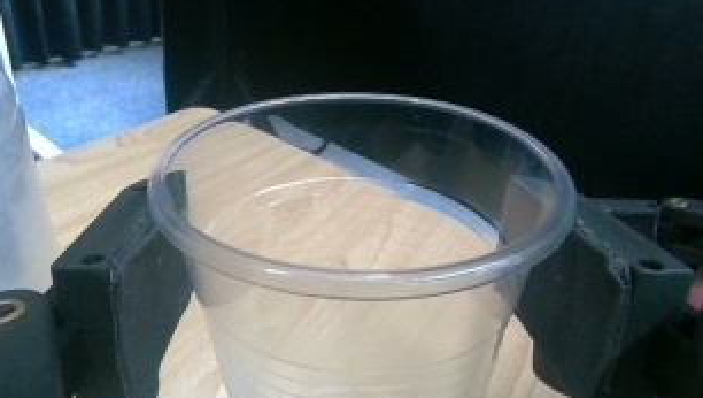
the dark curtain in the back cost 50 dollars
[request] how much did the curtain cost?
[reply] 50 dollars
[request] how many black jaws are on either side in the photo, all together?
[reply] there are two, one on each side.
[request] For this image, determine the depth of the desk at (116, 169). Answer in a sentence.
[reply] The desk at (116, 169) lies at roughly 0.4 m from the camera.
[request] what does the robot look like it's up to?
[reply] it seems to be grasping a see-through cup.
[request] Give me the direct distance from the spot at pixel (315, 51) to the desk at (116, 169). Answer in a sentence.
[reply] A string stretched from the spot at pixel (315, 51) to the desk at (116, 169) would measure 1.1 m.
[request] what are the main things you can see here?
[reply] clear plastic cup, wooden table, black gripper, blue carpet
